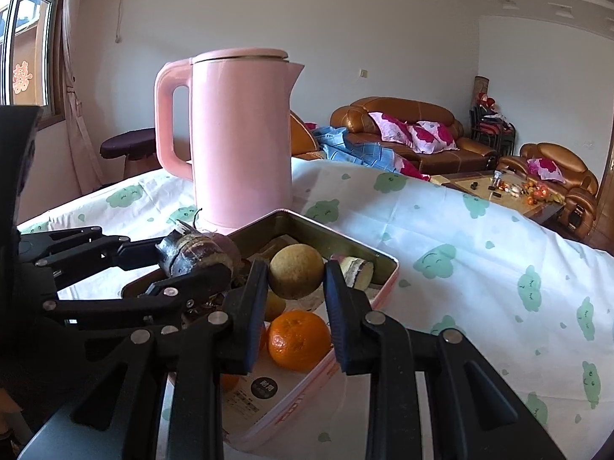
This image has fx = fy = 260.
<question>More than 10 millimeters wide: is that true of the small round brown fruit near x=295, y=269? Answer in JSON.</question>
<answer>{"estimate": true}</answer>
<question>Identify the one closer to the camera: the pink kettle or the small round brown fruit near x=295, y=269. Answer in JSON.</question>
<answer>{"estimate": "small round brown fruit"}</answer>
